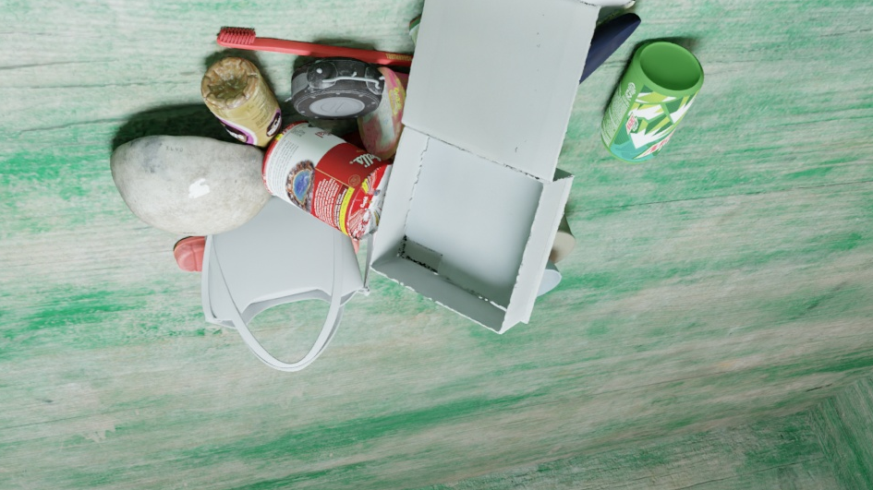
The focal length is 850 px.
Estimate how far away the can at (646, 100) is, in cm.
100.2
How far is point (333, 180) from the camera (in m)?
0.835
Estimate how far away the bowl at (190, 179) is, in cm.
90.4
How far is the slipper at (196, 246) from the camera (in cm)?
113.6
